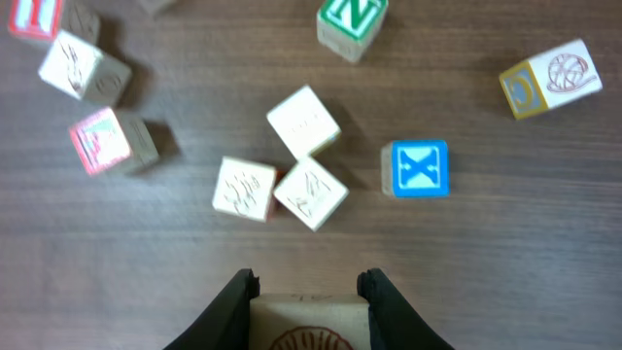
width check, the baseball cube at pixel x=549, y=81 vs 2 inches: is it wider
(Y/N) N
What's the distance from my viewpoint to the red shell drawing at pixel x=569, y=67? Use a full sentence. The camera is separated from the red shell drawing at pixel x=569, y=67 by 0.168 metres.
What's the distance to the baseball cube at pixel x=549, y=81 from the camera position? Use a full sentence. From the lens, the baseball cube at pixel x=549, y=81 is about 0.169 metres away.
